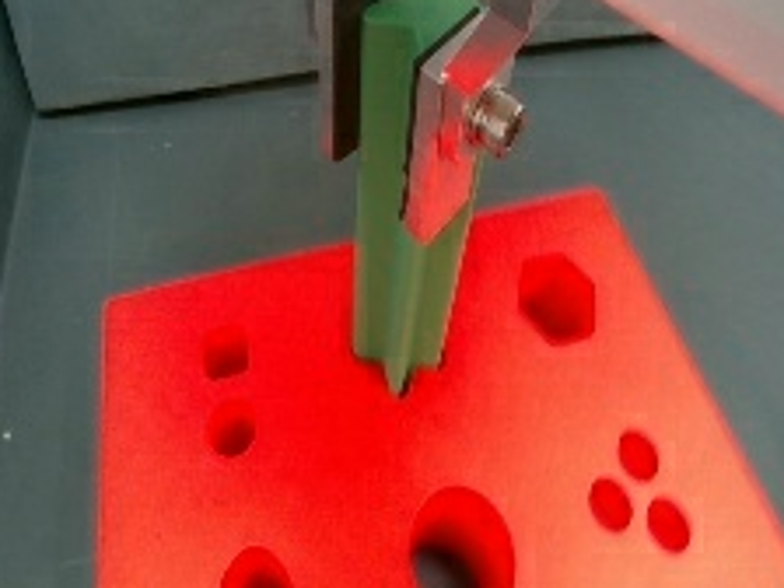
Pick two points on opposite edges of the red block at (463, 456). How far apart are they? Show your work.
Real size ≈ 23.9 cm
Edges: (103, 456), (740, 456)
Apparent size = 740 - 103 = 637 px
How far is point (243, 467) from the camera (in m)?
0.200
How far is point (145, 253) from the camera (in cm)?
30.8
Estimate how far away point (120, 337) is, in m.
0.222
